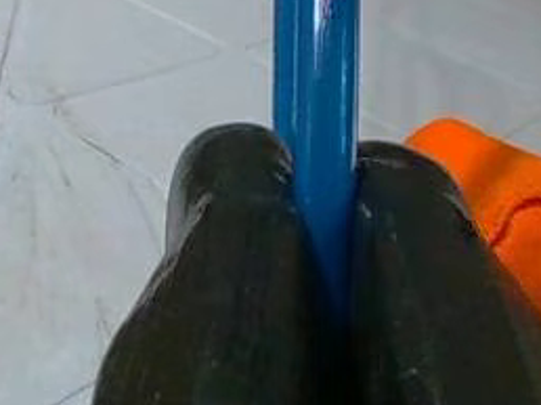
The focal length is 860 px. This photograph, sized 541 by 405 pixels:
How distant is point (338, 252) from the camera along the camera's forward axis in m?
0.08

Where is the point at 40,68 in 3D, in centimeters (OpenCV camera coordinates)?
(-8.3, -4.9, 30.4)

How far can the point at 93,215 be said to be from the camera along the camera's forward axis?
243 mm

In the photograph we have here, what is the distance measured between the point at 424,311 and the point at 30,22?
299 millimetres

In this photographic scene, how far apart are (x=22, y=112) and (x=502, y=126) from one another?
0.22 m

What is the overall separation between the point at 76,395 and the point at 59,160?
0.301 ft

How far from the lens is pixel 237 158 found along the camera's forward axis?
0.279ft

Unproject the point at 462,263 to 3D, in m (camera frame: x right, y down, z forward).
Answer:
(0.016, 0.005, 0.071)

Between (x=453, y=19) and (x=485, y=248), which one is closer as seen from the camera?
(x=485, y=248)

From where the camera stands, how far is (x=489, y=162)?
21.5 centimetres

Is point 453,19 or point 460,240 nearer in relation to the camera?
point 460,240

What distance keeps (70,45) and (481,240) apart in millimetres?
278

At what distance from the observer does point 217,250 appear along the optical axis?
71 mm

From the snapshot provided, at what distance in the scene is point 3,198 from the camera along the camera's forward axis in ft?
0.78

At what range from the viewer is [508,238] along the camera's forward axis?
196mm

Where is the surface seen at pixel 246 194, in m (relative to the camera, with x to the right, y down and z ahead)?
(-0.002, -0.001, 0.079)

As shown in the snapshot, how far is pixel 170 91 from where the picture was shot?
0.32m

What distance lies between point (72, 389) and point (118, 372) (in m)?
0.13

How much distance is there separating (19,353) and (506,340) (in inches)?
5.89

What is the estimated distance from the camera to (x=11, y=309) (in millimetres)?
204
